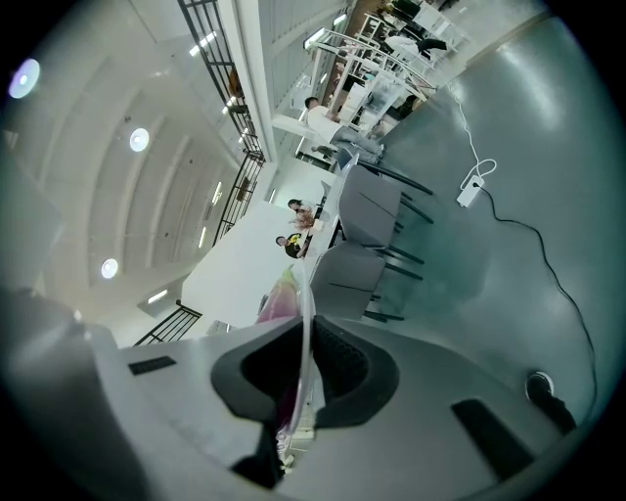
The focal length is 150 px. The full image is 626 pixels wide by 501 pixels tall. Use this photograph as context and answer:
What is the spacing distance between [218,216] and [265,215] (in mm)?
5512

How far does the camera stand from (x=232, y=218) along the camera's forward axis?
552.5cm

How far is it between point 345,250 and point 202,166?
816.3cm

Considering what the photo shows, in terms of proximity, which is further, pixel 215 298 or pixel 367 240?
pixel 215 298

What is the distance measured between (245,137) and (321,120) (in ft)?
13.351

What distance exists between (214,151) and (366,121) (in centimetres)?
672.6

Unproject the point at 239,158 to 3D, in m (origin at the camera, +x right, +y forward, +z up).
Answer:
(-4.008, 7.002, 4.930)

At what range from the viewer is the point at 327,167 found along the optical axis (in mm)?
7284

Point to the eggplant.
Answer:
(278, 293)

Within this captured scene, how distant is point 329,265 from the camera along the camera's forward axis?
0.672 m

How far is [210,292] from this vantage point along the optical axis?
13.197 ft

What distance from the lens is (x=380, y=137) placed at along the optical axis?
2612 mm

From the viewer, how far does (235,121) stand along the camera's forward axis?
132.75 inches

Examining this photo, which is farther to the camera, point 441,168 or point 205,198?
point 205,198

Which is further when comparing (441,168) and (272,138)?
(272,138)

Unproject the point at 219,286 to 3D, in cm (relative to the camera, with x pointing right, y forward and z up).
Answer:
(-282.3, 404.8, -119.9)

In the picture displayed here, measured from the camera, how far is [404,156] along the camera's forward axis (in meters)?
1.609

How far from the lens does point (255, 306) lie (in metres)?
4.285
